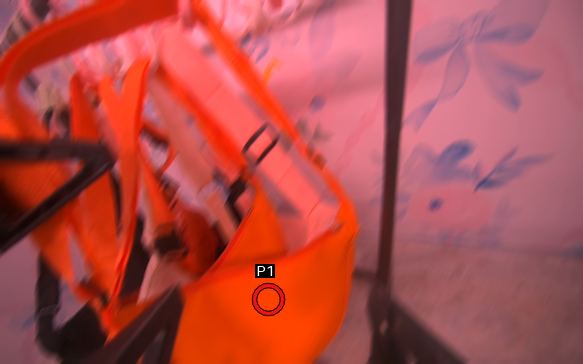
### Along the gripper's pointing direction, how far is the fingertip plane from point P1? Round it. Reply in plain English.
About 13 cm along the axis.

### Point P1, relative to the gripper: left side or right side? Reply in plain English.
The answer is left.

